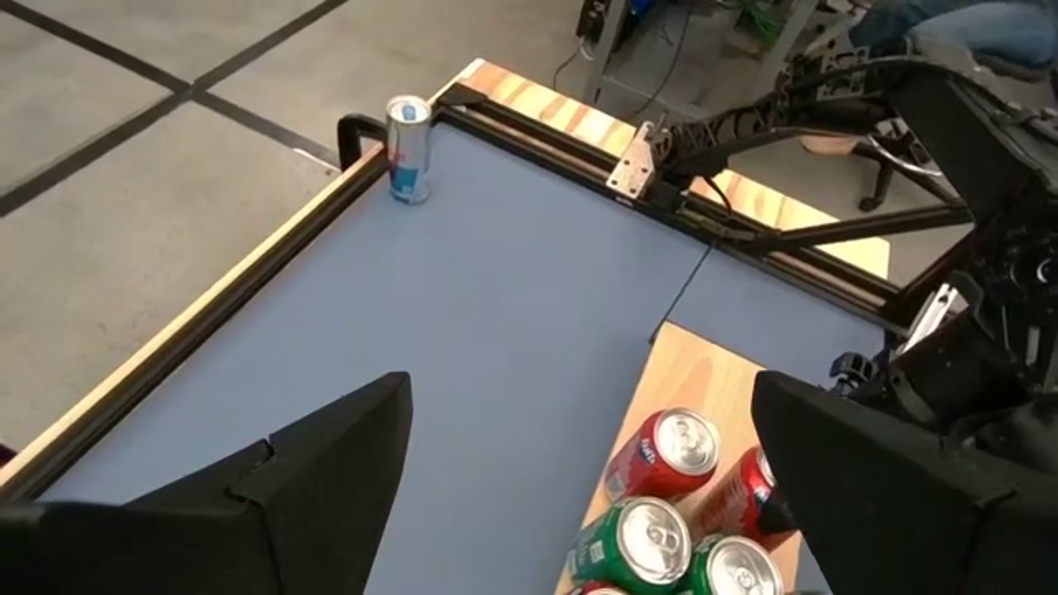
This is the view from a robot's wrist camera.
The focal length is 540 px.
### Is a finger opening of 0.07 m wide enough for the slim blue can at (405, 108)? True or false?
True

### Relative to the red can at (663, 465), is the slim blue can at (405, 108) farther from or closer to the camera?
Farther

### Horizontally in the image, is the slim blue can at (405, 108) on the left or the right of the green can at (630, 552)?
Left

